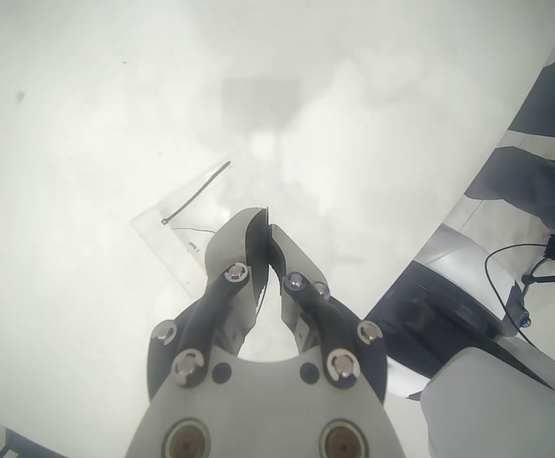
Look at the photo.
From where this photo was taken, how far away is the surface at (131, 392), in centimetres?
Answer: about 25.3 centimetres
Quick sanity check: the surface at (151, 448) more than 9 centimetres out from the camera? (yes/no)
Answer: no
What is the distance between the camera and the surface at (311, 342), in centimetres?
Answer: about 7.6 centimetres
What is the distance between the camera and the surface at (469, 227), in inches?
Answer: about 39.2 inches
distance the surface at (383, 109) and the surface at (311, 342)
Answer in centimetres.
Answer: about 20.4 centimetres
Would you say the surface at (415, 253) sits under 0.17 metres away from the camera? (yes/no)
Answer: no
